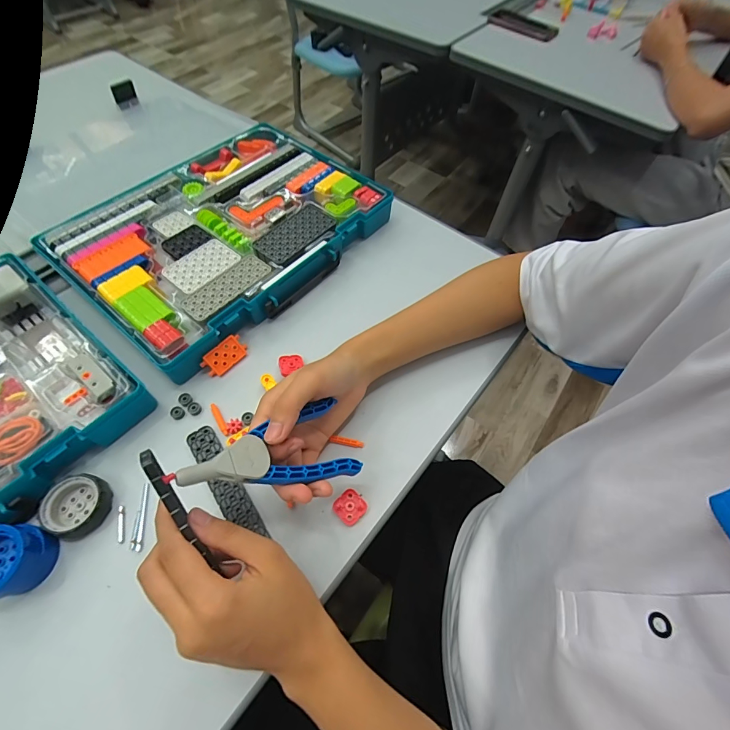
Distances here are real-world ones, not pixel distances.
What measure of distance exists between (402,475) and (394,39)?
97.6cm

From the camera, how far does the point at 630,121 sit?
730mm

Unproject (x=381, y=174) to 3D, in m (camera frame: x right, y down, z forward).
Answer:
(0.069, -0.812, 1.573)

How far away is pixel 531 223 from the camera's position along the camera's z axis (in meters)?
1.140

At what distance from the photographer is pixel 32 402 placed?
0.333 metres

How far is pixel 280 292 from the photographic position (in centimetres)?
41.7

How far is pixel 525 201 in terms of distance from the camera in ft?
3.525

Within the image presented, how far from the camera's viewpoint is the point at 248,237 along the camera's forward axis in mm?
443

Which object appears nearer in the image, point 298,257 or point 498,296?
point 498,296

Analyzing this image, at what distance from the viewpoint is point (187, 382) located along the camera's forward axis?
382 mm

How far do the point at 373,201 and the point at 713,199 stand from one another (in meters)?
0.987

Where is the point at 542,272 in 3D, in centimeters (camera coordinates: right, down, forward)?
(17.6, -9.2, 36.6)

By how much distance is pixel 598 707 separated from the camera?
193 millimetres

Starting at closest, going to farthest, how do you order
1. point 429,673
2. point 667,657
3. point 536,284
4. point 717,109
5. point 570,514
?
1. point 667,657
2. point 570,514
3. point 536,284
4. point 429,673
5. point 717,109

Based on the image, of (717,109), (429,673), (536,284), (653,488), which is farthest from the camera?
(717,109)

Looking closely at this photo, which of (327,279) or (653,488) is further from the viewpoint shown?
(327,279)

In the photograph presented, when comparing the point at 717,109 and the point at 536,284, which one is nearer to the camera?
the point at 536,284

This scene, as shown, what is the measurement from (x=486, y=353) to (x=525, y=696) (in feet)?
0.970

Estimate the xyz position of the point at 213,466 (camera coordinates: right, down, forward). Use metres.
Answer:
(-0.101, 0.067, 0.246)

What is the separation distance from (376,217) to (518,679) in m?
0.489

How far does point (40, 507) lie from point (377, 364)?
30.6 centimetres

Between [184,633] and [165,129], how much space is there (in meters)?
0.734

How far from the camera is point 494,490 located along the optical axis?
54.9 cm
